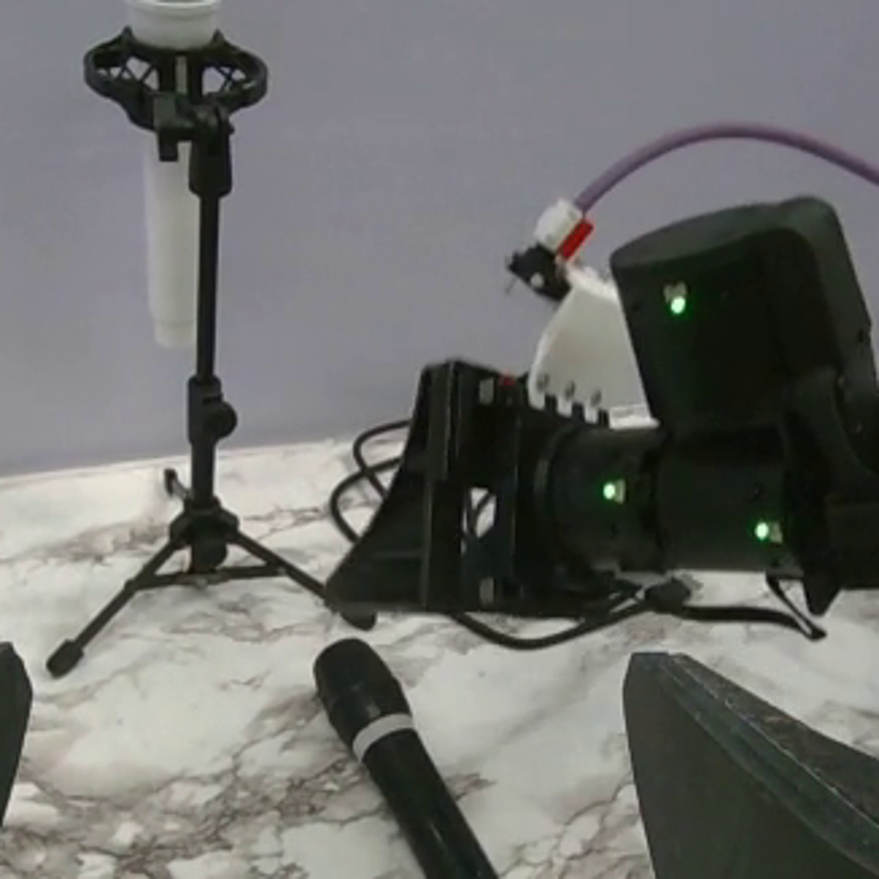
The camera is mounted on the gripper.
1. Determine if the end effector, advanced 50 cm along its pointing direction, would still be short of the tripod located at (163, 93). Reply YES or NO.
NO
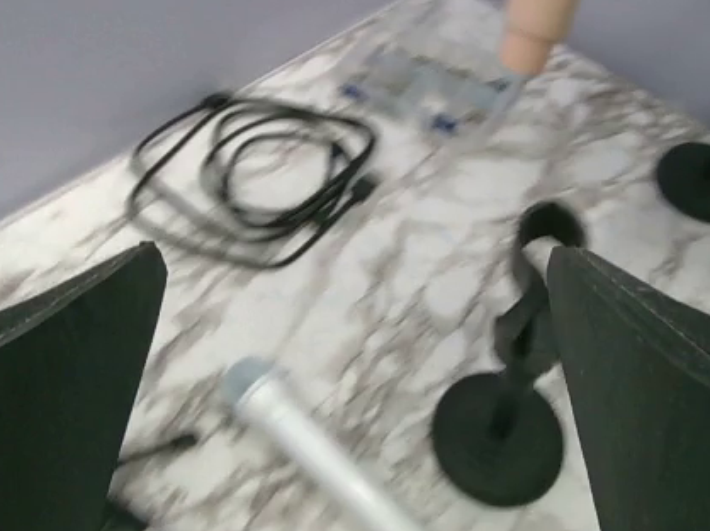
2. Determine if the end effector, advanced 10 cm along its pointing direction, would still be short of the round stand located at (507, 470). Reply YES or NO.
NO
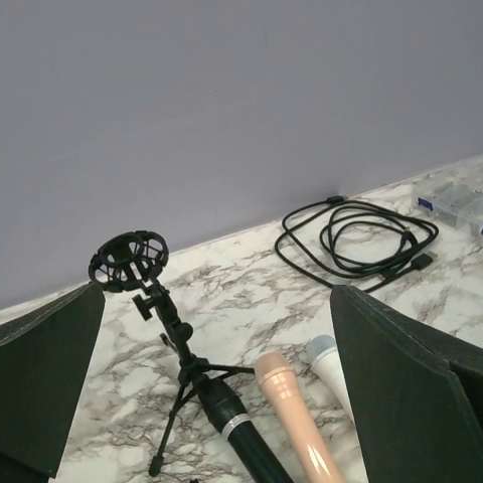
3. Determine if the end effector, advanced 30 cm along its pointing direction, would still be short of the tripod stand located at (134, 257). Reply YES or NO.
NO
